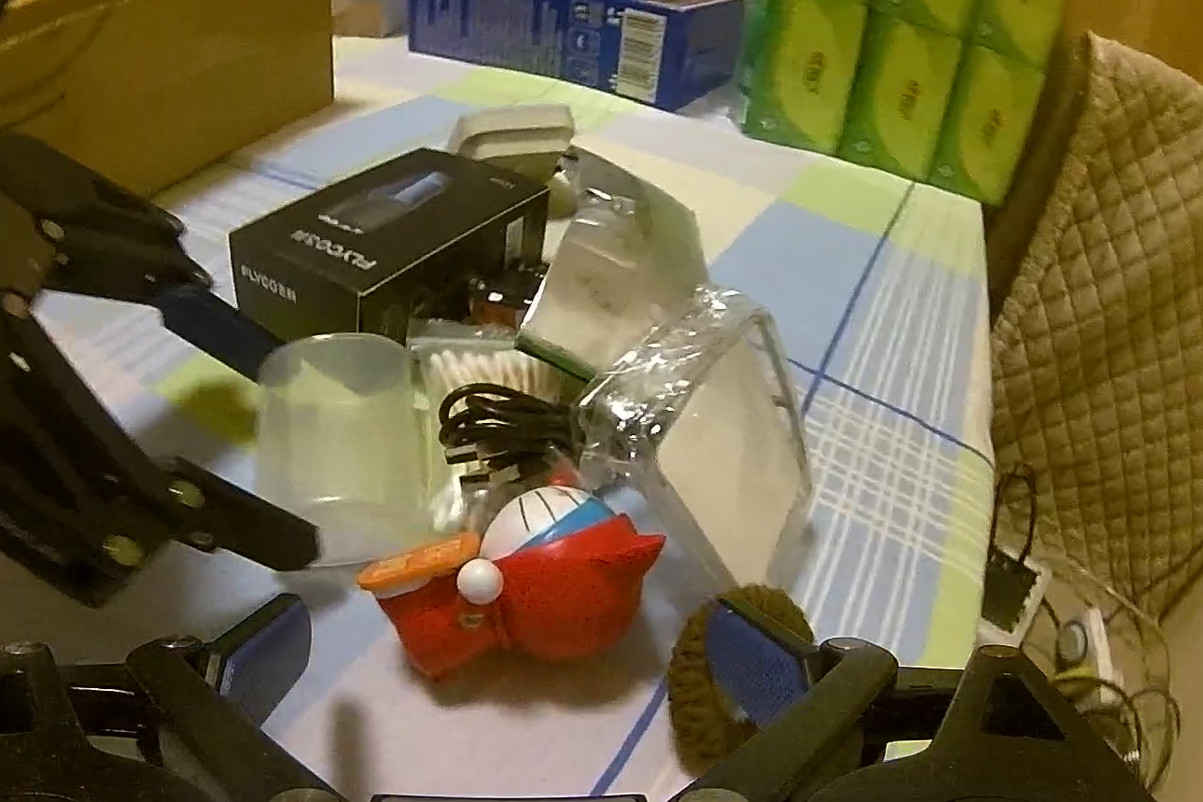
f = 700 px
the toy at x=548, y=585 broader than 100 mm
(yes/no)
no
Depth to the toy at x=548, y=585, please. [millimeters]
158 mm
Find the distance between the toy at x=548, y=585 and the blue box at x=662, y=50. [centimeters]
48.1 cm
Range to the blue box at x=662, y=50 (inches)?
18.9 in
